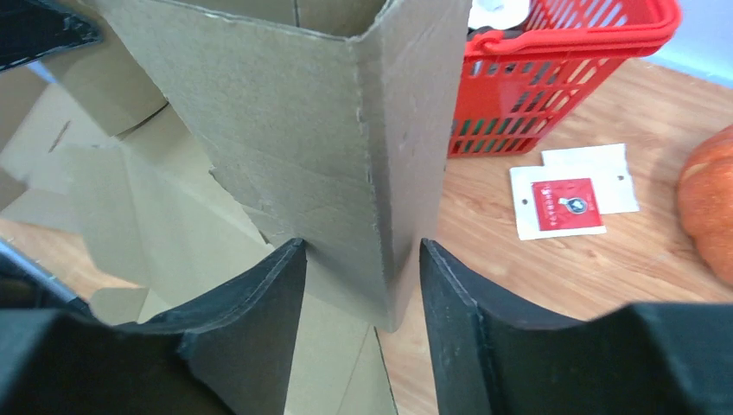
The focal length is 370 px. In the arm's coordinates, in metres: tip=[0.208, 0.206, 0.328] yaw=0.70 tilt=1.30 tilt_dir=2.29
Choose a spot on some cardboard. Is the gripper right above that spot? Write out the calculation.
Cardboard: pixel (314, 108)
Where the gripper would land: (347, 250)
Gap right in the image ≈ 0.001 m
Gap up in the image ≈ 0.008 m
Image right, in the arm's axes = (cos(yaw), sin(yaw)) = (cos(0.70), sin(0.70)) = (0.765, 0.644)
Image up, in the arm's axes = (-sin(yaw), cos(yaw)) = (-0.644, 0.765)
Move = gap right * image right + gap up * image up = 0.001 * (0.765, 0.644) + 0.008 * (-0.644, 0.765) = (-0.004, 0.007) m
New position = tip + move = (0.208, 0.206) + (-0.004, 0.007) = (0.204, 0.213) m
Distance to move = sqrt((-0.004)^2 + 0.007^2) = 0.008 m
Lined up (within 0.02 m)? 0.008 < 0.02, so yes
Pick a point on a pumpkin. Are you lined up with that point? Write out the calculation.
Pumpkin: pixel (706, 177)
Where the gripper would land: (347, 250)
Gap right in the image ≈ 0.356 m
Gap up in the image ≈ 0.142 m
Image right, in the arm's axes = (cos(yaw), sin(yaw)) = (cos(0.70), sin(0.70)) = (0.765, 0.644)
Image up, in the arm's axes = (-sin(yaw), cos(yaw)) = (-0.644, 0.765)
Move = gap right * image right + gap up * image up = 0.356 * (0.765, 0.644) + 0.142 * (-0.644, 0.765) = (0.181, 0.338) m
New position = tip + move = (0.208, 0.206) + (0.181, 0.338) = (0.389, 0.544) m
Distance to move = sqrt(0.181^2 + 0.338^2) = 0.383 m
Lined up (within 0.02 m)? 0.383 >= 0.02, so no
